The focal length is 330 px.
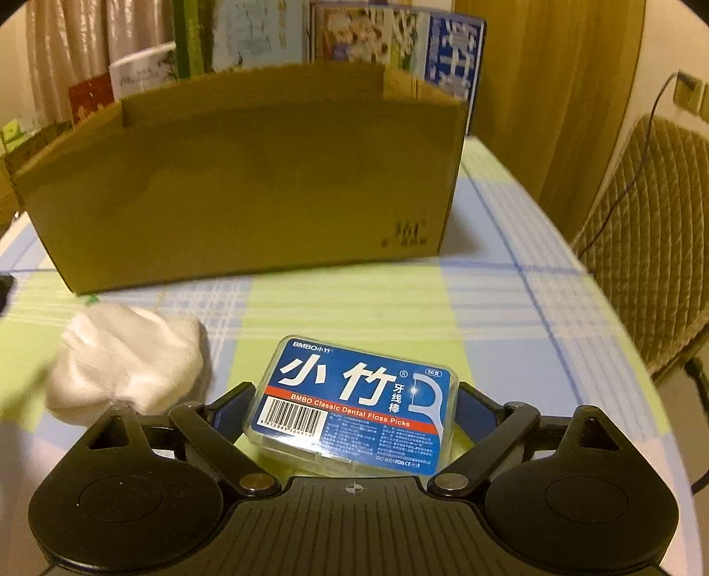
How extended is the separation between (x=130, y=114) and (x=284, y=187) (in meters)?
0.292

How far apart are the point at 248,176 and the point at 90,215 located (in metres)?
0.126

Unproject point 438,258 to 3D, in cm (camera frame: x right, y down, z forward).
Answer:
(7.2, -4.1, 27.2)

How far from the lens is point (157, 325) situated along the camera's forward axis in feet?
0.574

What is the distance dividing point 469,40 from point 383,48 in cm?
14.2

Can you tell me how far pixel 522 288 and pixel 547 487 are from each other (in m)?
0.232

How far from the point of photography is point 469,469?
0.204 ft

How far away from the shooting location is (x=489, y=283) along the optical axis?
25.3cm

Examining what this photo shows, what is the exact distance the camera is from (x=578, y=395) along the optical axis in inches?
7.11

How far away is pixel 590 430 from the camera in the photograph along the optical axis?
0.070 meters

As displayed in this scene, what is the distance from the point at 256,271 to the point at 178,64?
0.418 metres

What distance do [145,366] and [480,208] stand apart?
1.117 feet

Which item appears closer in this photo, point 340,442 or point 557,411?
point 340,442

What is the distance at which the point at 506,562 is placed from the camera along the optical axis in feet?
0.115

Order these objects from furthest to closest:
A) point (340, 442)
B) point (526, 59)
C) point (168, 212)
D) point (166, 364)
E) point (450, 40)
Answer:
point (526, 59) → point (450, 40) → point (168, 212) → point (166, 364) → point (340, 442)

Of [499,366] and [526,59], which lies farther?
[526,59]

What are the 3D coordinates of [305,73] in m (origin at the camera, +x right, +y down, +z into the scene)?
(-0.055, -0.265, 0.307)

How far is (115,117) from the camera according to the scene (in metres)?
0.263

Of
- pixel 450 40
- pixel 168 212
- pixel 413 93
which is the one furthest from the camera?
pixel 450 40

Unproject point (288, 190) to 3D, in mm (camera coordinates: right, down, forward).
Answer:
(-42, -75, 202)

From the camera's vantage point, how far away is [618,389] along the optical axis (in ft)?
0.593

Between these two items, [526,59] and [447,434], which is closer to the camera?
[447,434]

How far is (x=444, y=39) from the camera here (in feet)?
1.260
